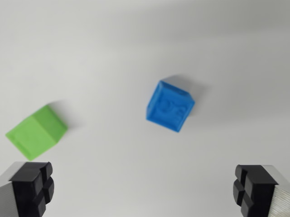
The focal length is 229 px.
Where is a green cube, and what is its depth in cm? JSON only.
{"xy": [37, 132], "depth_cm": 33.9}
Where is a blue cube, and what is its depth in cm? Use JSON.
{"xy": [170, 106], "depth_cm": 32.9}
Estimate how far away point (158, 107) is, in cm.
32.8
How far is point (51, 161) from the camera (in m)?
0.413
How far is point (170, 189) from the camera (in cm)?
43.1
